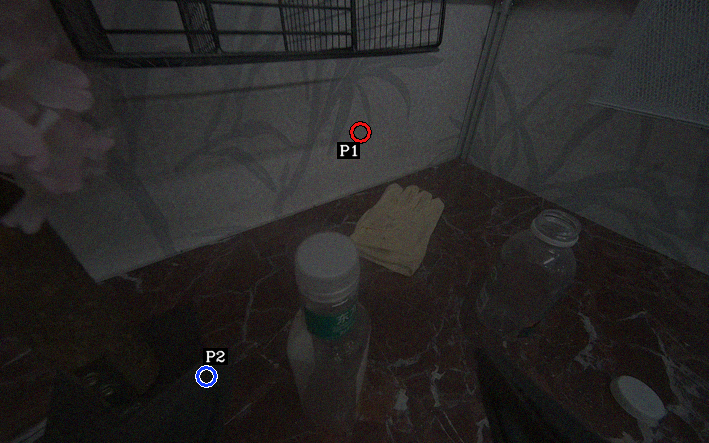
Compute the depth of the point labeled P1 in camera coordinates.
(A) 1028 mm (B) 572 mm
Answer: (B)
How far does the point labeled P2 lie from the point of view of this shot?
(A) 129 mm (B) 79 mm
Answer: (B)
